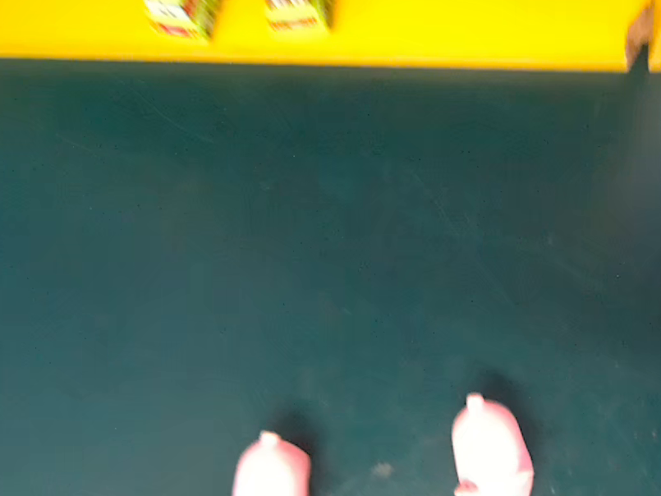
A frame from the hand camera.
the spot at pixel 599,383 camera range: 0.23 meters
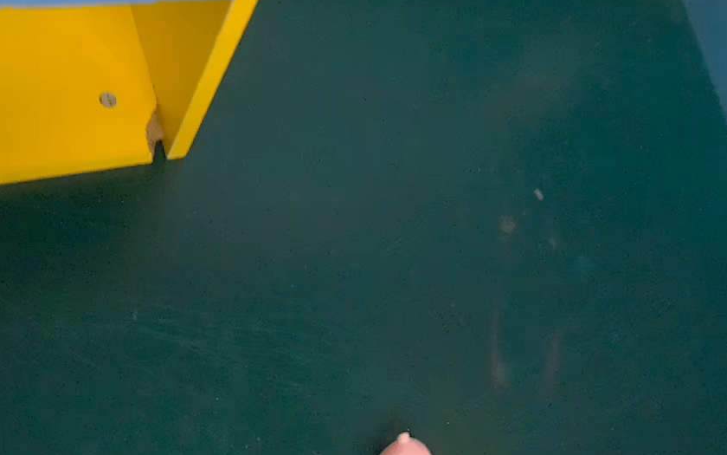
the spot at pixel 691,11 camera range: 0.74 meters
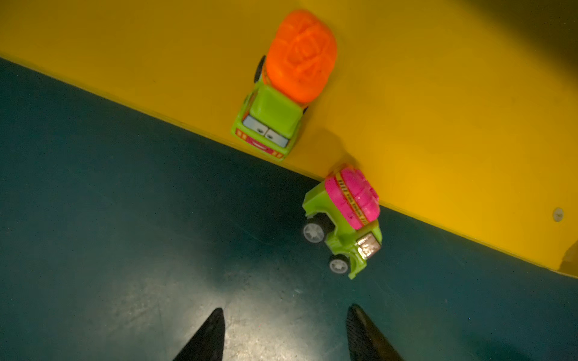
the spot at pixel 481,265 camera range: 0.15 meters
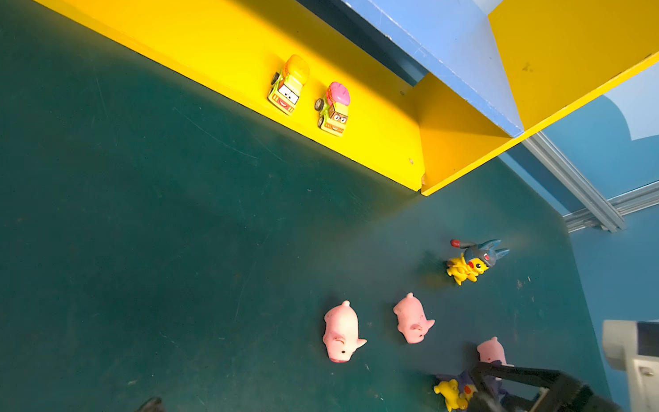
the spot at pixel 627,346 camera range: 0.22 meters
